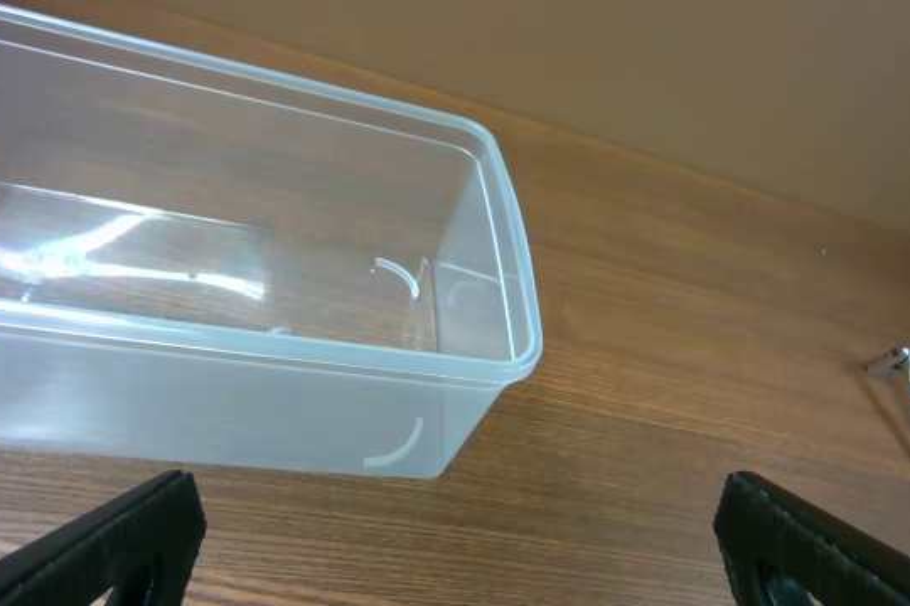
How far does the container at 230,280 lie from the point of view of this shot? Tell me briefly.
The scene depth at the container at 230,280 is 30.8 centimetres.
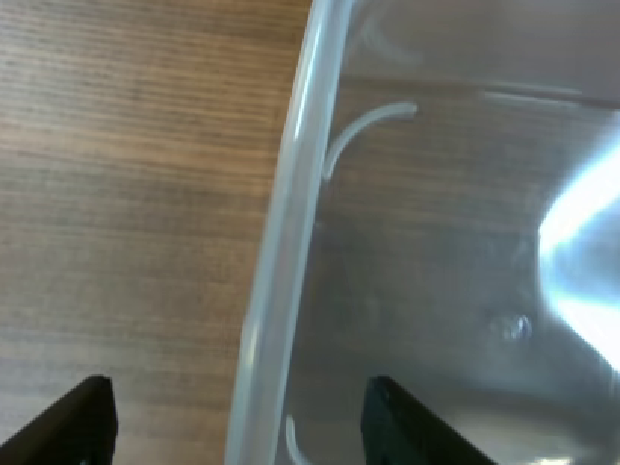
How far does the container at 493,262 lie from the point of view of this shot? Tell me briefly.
The scene depth at the container at 493,262 is 17.3 centimetres.
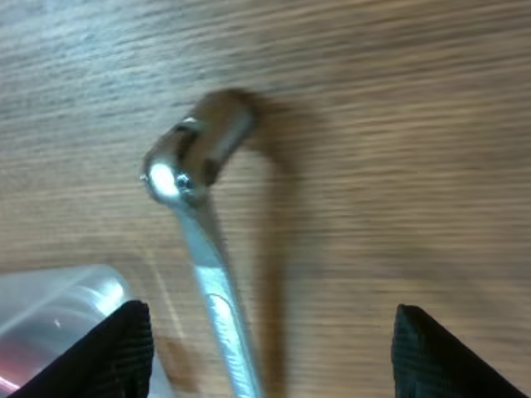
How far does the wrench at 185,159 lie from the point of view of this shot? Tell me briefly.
The scene depth at the wrench at 185,159 is 10.3 centimetres.
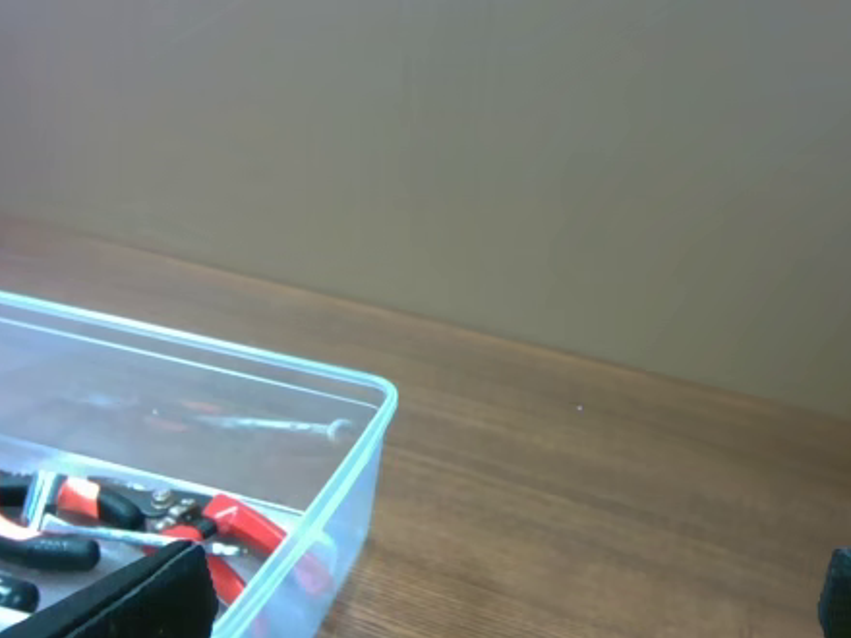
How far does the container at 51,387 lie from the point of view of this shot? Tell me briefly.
The scene depth at the container at 51,387 is 37.7 centimetres.
